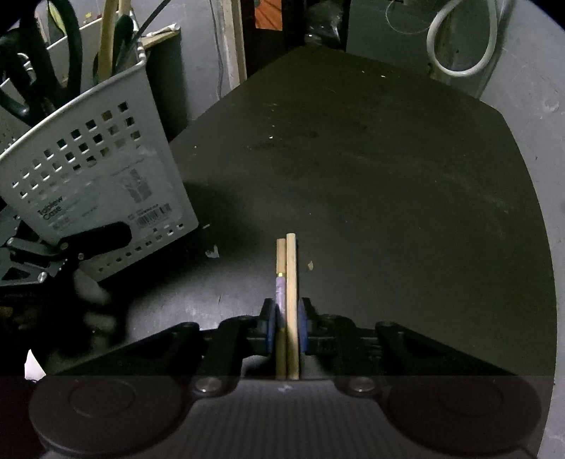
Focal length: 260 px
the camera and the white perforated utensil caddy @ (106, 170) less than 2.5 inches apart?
no
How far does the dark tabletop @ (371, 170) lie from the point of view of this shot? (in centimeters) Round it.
27 centimeters
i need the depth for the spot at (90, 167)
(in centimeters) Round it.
12 centimeters
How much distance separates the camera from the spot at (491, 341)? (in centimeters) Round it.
17 centimeters
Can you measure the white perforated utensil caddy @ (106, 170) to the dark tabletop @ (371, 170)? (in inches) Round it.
10 inches
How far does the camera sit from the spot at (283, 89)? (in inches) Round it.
14 inches
